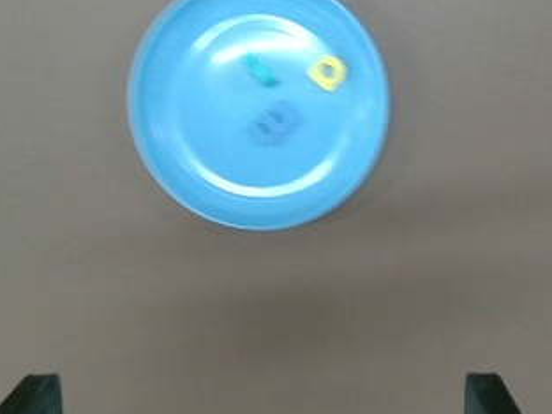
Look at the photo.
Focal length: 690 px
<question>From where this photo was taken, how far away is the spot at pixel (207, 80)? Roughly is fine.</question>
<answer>I'd say 0.53 m.</answer>
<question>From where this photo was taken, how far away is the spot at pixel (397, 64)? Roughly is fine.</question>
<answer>I'd say 0.53 m.</answer>
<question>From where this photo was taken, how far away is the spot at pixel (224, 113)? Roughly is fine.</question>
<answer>I'd say 0.54 m.</answer>
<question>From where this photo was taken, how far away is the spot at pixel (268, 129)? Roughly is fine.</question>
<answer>I'd say 0.54 m.</answer>
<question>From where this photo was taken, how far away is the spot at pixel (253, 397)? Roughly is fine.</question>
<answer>I'd say 0.59 m.</answer>
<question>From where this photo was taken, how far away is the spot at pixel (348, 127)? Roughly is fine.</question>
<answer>I'd say 0.53 m.</answer>
